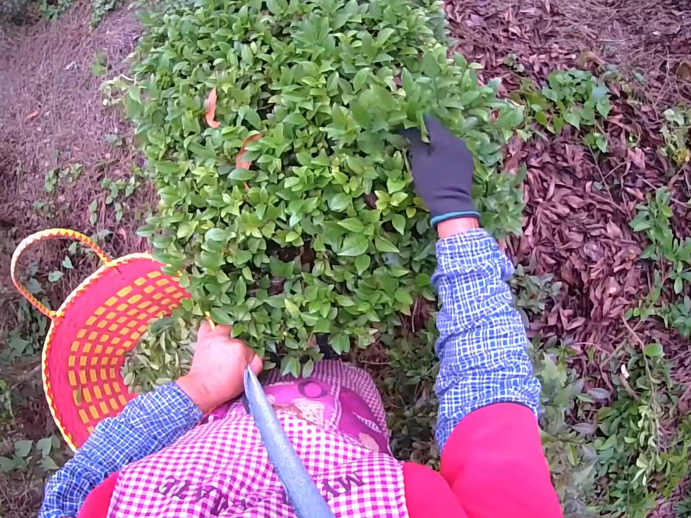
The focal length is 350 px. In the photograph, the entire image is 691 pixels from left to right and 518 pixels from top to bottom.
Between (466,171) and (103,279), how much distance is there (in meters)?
0.60

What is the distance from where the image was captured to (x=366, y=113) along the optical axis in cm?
42.3

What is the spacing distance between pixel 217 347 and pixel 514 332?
1.193ft

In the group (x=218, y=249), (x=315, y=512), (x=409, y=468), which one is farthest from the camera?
(x=218, y=249)

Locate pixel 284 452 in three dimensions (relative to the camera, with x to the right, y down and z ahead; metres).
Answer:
(-0.057, 0.172, 0.277)

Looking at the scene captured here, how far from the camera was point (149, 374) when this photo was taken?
0.70 meters

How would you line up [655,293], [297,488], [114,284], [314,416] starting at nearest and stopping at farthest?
[297,488]
[314,416]
[114,284]
[655,293]

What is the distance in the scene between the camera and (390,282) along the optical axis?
49.4cm

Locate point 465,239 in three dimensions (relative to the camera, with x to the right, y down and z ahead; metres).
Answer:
(0.131, -0.021, 0.370)

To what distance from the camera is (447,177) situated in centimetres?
39.6

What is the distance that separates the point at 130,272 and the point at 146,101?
29.7cm

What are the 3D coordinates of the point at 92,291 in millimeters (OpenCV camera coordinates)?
(-454, 57, 506)

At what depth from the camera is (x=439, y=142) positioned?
1.288 feet

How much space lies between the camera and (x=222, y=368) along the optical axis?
41.7cm

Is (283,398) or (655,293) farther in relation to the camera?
(655,293)

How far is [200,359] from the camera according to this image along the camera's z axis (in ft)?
1.40

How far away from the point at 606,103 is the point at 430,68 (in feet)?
2.73

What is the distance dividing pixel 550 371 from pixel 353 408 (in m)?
0.40

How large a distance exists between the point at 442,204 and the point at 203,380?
368mm

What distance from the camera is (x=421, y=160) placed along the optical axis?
40.3cm

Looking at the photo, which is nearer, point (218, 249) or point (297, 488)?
point (297, 488)

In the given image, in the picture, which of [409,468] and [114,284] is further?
[114,284]

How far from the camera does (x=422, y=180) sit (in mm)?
407
